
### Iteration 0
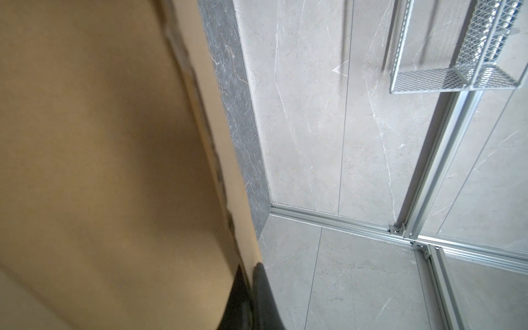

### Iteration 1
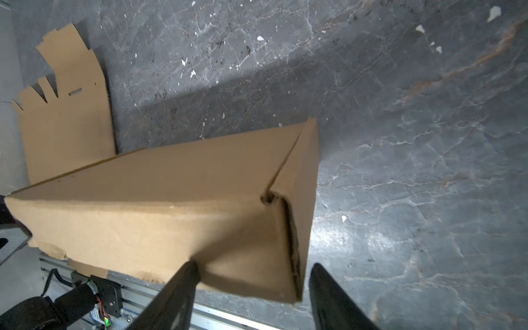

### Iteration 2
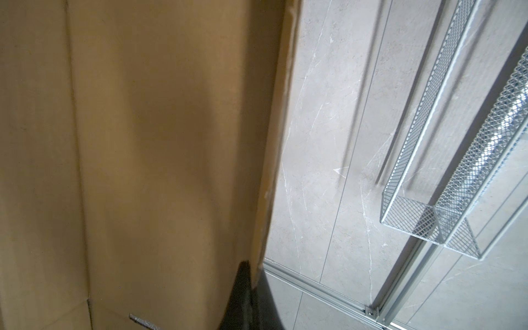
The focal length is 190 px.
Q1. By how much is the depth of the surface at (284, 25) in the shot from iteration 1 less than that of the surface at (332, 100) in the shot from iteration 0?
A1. 21.4 cm

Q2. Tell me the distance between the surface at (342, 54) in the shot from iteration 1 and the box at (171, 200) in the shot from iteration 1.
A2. 21.5 cm

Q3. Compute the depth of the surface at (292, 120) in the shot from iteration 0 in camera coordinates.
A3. 50.1 cm

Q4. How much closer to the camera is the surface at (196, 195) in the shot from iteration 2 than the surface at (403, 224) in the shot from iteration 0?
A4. 40.1 cm

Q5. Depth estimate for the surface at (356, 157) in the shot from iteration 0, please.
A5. 48.7 cm

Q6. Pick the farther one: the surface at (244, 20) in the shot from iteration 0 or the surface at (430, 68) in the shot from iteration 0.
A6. The surface at (244, 20) in the shot from iteration 0

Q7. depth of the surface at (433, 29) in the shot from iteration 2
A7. 28.4 cm

